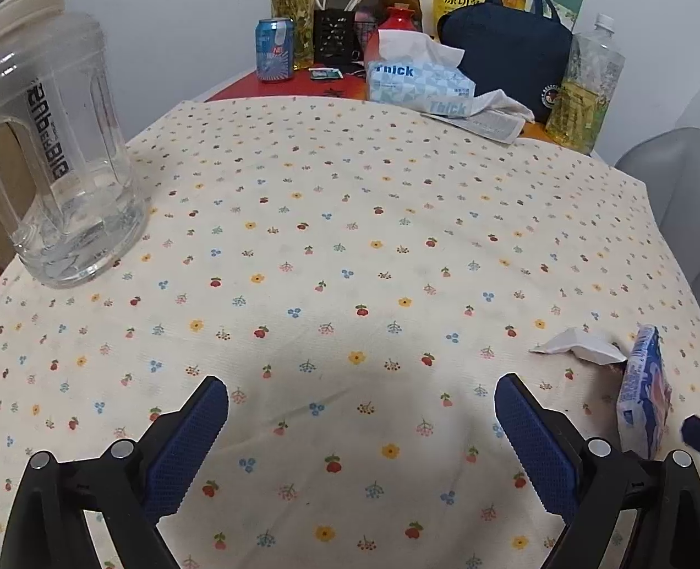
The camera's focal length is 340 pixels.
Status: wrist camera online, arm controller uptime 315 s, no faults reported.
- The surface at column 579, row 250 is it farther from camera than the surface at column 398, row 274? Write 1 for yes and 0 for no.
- 1
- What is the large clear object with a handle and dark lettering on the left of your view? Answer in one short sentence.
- It is a clear plastic water jug with a little liquid in it.
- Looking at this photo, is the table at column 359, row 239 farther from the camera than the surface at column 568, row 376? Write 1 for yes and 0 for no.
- 1
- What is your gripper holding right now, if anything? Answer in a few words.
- Nothing
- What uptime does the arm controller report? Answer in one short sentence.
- The arm controller reports an uptime of 315 s.
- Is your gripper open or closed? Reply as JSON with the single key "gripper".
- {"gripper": "open"}
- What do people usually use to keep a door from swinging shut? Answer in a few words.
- A doorstop
